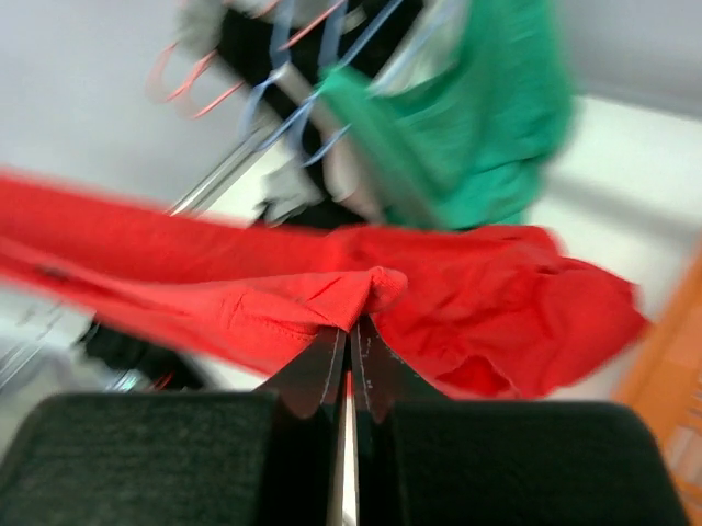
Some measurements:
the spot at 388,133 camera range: 16.4 in
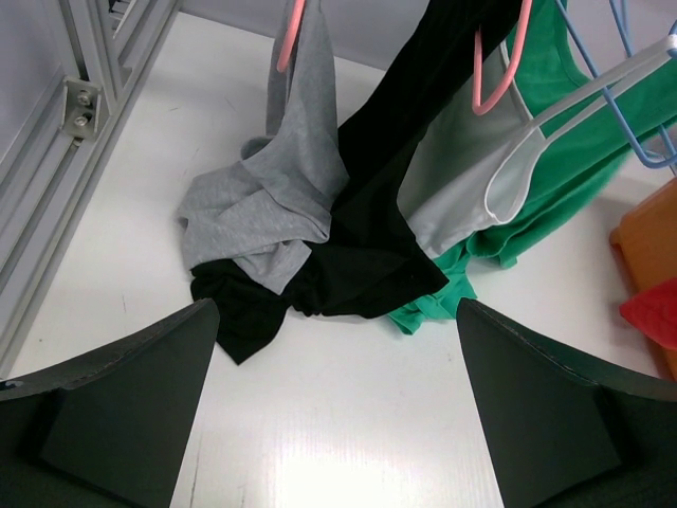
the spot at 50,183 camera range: 15.9 in
